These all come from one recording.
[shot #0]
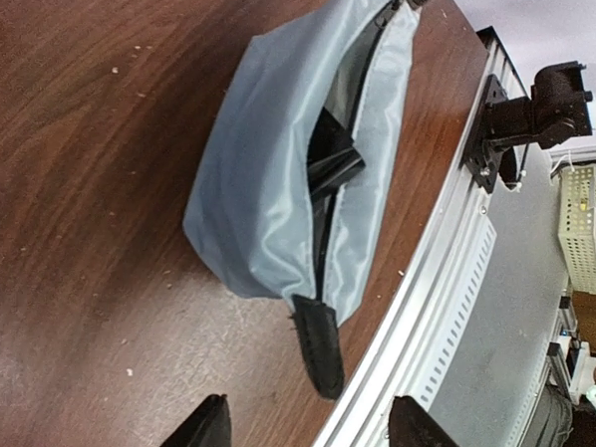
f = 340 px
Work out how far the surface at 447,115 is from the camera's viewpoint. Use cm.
34.7cm

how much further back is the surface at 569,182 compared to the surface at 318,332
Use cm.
44.3cm

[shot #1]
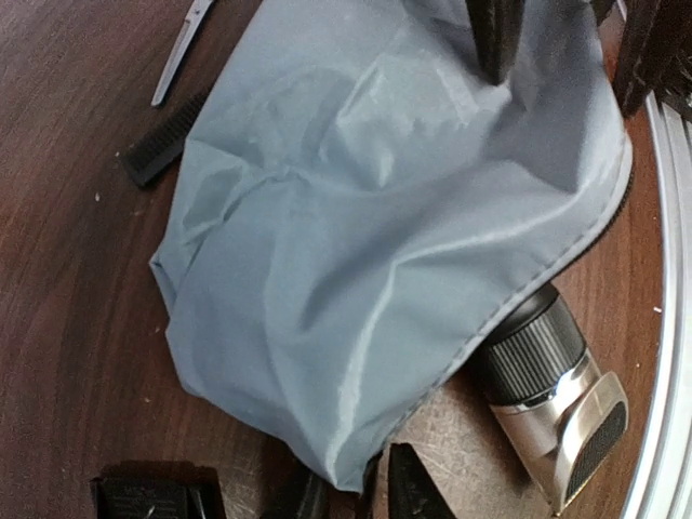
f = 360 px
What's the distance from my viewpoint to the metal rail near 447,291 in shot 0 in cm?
32.3cm

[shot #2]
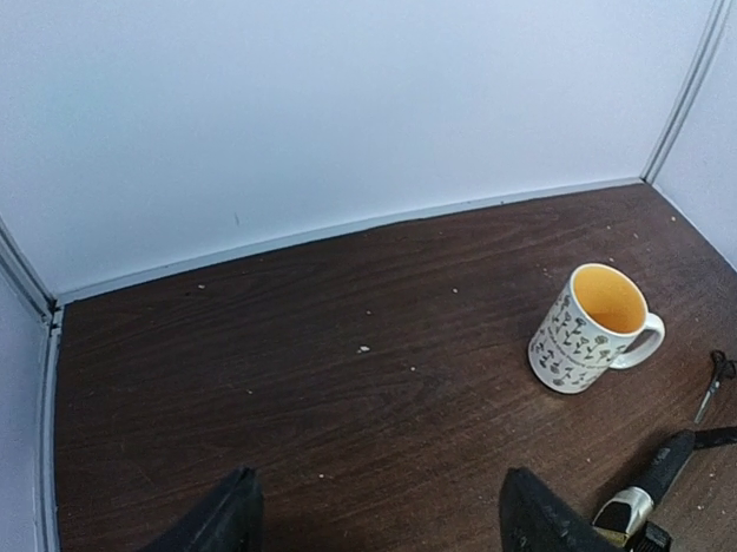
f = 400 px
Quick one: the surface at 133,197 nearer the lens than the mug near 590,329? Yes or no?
no

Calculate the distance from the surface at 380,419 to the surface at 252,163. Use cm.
31.9cm

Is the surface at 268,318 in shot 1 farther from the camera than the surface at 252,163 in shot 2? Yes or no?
no

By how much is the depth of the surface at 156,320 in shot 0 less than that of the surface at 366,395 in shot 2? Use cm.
19.7cm

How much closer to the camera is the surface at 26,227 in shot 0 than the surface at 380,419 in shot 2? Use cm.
21.8cm

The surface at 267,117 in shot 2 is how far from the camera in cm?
41.2cm

